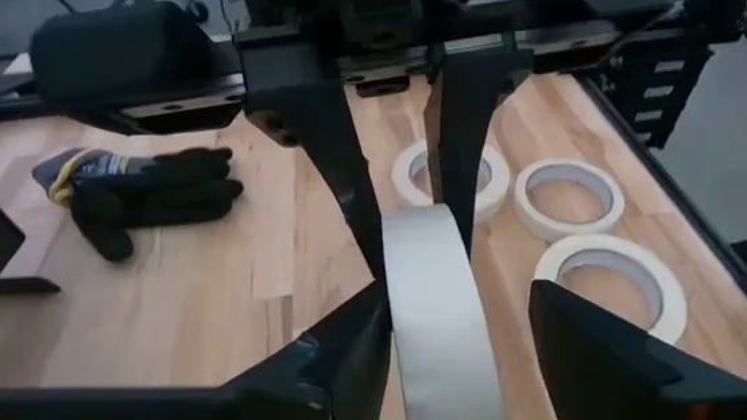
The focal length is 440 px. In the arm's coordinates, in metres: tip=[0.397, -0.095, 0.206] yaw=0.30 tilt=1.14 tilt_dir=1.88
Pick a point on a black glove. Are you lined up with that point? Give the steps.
Black glove: at (122, 191)
Going straight down, the gripper lands at: (470, 299)
Error right in the image ≈ -0.294 m
Error up in the image ≈ 0.234 m
Image right, in the arm's axes = (cos(yaw), sin(yaw)) = (cos(0.30), sin(0.30)) = (0.955, 0.296)
Image up, in the arm's axes = (-sin(yaw), cos(yaw)) = (-0.296, 0.955)
Move = error right · image right + error up · image up = -0.294 · (0.955, 0.296) + 0.234 · (-0.296, 0.955) = (-0.350, 0.136) m
Goal = tip + move = (0.397, -0.095) + (-0.350, 0.136) = (0.047, 0.041) m
Length of the move = √((-0.350)² + 0.136²) = 0.375 m
Lined up (within 0.02 m)? 0.375 ≥ 0.02, so no
